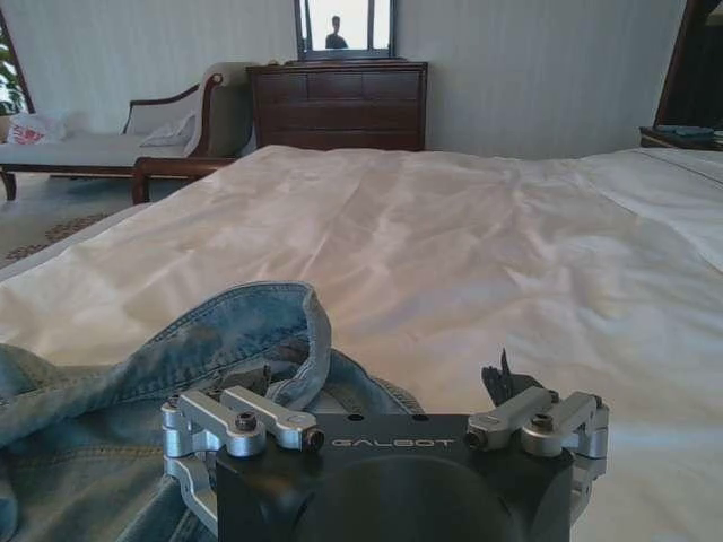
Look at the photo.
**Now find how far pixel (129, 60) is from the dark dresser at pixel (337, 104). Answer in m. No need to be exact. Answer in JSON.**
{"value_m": 1.82}

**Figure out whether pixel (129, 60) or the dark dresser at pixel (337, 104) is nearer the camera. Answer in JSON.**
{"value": "dark dresser at pixel (337, 104)"}

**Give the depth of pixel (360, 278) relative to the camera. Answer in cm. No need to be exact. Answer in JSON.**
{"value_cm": 64}

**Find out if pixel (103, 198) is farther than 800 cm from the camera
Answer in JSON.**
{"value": false}

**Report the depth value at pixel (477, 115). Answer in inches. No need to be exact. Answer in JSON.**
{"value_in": 127}

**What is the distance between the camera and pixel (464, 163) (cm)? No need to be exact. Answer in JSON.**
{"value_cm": 136}

